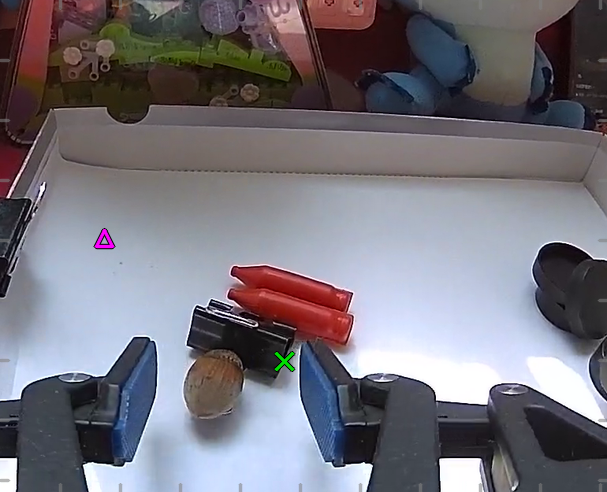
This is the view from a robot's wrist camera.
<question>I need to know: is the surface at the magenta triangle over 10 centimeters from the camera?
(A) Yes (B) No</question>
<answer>(A)</answer>
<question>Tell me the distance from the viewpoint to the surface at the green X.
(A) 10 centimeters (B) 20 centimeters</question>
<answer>(B)</answer>
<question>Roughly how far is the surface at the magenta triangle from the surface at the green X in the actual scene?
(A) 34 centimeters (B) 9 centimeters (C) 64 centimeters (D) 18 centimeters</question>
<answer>(B)</answer>
